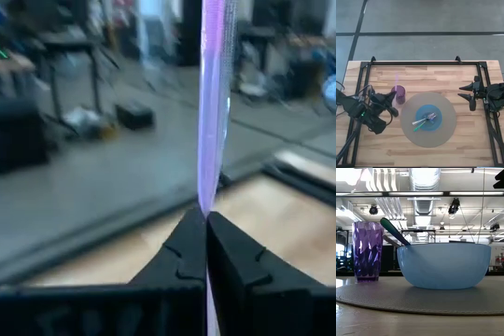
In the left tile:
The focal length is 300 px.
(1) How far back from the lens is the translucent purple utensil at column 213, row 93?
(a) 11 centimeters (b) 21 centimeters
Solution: a
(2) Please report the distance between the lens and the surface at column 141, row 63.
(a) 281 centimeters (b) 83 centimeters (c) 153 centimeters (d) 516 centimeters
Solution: d
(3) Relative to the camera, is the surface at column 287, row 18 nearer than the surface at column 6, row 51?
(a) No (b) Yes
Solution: a
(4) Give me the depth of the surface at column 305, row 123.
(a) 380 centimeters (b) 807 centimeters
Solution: a
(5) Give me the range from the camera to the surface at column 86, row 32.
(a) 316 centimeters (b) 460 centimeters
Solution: a
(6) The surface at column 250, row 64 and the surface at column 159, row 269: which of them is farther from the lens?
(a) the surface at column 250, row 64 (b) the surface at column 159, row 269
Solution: a
